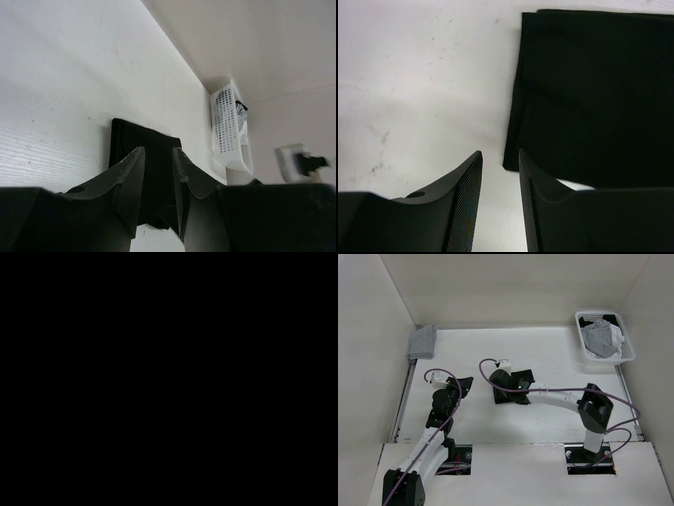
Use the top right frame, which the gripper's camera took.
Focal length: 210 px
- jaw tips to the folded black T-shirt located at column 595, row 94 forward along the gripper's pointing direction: 7.8 cm.
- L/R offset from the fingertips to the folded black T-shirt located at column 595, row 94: 9.5 cm right.
